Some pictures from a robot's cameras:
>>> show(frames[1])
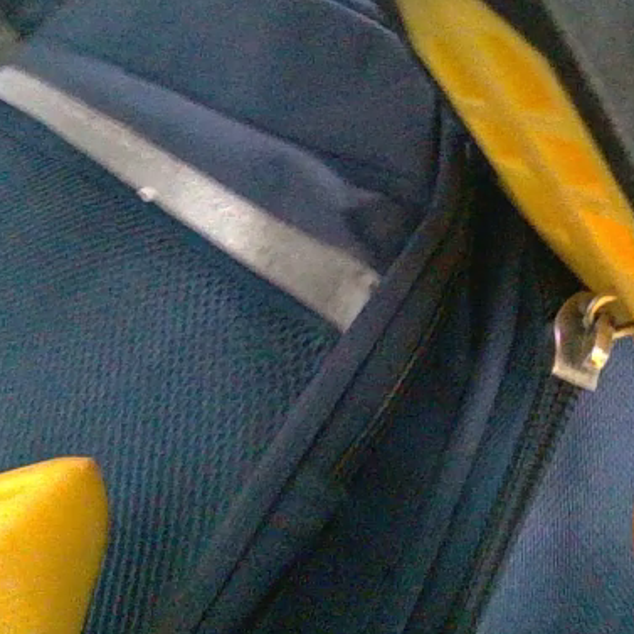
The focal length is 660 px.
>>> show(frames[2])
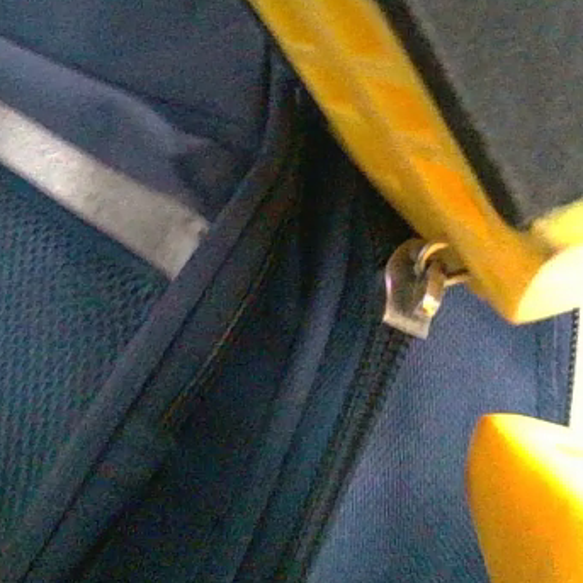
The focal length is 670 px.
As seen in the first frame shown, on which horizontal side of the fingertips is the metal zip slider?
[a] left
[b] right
b
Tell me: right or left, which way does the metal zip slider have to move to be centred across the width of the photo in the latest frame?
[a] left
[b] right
a
